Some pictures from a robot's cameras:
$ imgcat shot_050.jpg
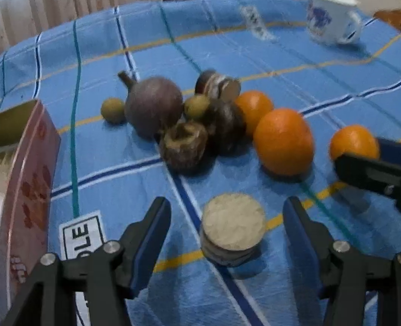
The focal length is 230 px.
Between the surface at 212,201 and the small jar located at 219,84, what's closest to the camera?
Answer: the surface at 212,201
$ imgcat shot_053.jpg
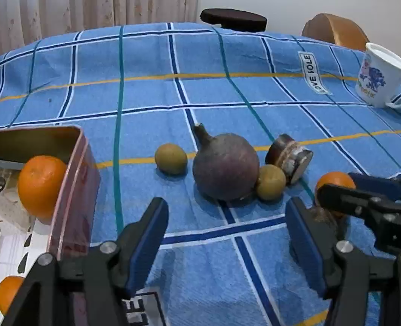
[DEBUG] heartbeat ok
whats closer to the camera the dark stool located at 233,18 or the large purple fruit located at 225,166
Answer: the large purple fruit
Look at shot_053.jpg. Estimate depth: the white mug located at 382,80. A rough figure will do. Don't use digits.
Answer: eleven inches
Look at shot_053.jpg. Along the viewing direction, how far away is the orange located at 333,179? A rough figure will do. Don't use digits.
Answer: six inches
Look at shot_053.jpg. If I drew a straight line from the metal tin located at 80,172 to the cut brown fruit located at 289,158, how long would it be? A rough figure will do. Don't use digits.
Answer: six inches
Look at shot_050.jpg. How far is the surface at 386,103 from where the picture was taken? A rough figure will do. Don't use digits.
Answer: eight inches
